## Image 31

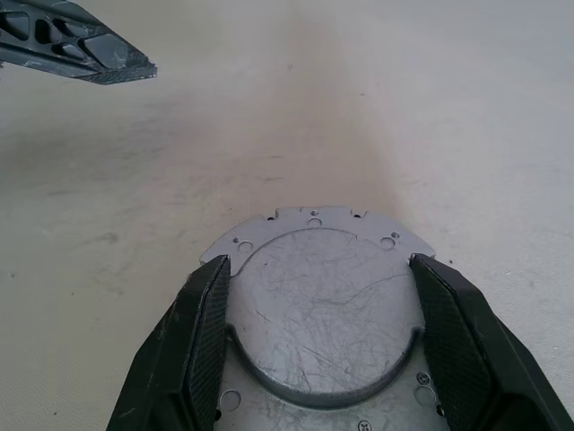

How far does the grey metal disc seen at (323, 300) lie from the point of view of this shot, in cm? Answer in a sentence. The picture puts the grey metal disc seen at (323, 300) at a depth of 10cm.
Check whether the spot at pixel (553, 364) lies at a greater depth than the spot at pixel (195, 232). Nope
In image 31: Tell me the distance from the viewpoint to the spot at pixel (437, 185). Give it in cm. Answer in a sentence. In camera coordinates, the spot at pixel (437, 185) has a depth of 15cm.
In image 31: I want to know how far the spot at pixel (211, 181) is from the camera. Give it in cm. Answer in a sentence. The distance from the camera to the spot at pixel (211, 181) is 16cm.
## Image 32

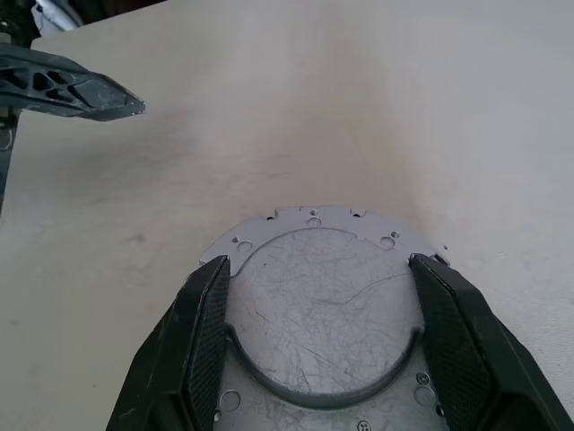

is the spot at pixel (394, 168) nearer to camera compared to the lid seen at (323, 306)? Nope
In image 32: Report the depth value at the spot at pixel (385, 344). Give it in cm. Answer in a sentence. The depth at the spot at pixel (385, 344) is 9cm.
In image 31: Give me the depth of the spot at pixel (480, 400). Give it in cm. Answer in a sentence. The depth at the spot at pixel (480, 400) is 7cm.
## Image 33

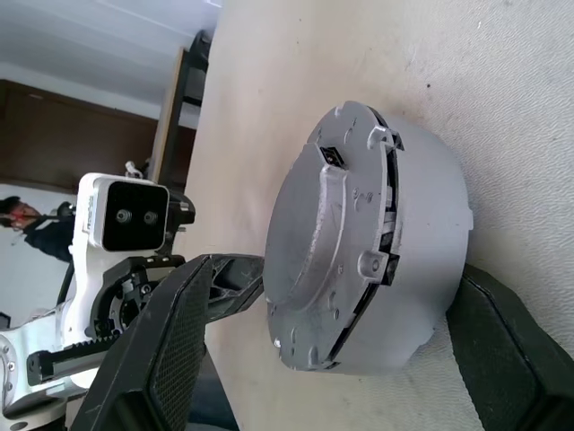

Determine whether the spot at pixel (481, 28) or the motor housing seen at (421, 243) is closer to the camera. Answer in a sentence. Comparing the spot at pixel (481, 28) and the motor housing seen at (421, 243), the smaller distance from the camera belongs to the motor housing seen at (421, 243).
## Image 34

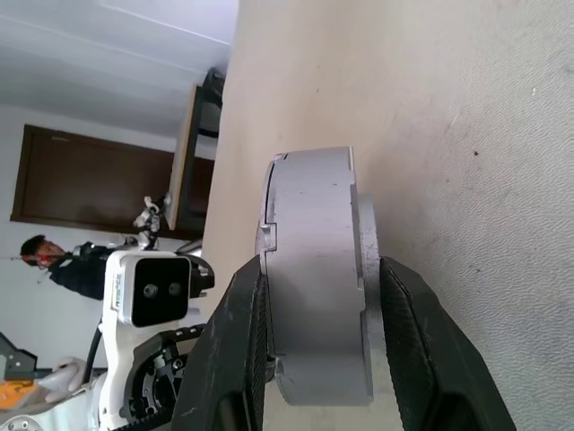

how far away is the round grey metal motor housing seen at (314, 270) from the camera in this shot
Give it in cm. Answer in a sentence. Looking through the camera, the round grey metal motor housing seen at (314, 270) is about 9cm away.
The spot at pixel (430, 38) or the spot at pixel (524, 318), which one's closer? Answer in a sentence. Of the spot at pixel (430, 38) and the spot at pixel (524, 318), the one nearer the lens is the spot at pixel (524, 318).
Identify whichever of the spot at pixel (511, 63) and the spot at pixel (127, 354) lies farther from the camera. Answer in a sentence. Measured from the camera, the farther of the spot at pixel (511, 63) and the spot at pixel (127, 354) is the spot at pixel (127, 354).
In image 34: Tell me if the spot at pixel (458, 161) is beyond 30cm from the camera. Nope
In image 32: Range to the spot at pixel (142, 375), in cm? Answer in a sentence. In camera coordinates, the spot at pixel (142, 375) has a depth of 6cm.
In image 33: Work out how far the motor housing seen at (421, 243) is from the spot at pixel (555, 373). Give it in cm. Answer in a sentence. The distance of the motor housing seen at (421, 243) from the spot at pixel (555, 373) is about 3cm.
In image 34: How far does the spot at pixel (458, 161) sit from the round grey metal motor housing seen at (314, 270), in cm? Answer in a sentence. In the real scene, the round grey metal motor housing seen at (314, 270) and the spot at pixel (458, 161) are separated by 9cm, point to point.
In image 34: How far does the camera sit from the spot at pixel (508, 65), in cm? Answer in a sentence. Seen from the camera, the spot at pixel (508, 65) lies at a depth of 12cm.
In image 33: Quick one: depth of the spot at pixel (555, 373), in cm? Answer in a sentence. Looking through the camera, the spot at pixel (555, 373) is about 6cm away.
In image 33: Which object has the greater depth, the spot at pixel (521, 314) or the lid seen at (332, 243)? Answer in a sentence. Ranking the spot at pixel (521, 314) and the lid seen at (332, 243) by depth, the farther comes out as the lid seen at (332, 243).
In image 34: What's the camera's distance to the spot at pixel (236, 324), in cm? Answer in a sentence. Relative to the camera, the spot at pixel (236, 324) sits at a depth of 7cm.
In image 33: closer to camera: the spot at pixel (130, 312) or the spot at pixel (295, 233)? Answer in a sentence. In the depth comparison of the spot at pixel (130, 312) and the spot at pixel (295, 233), the closer one is the spot at pixel (295, 233).
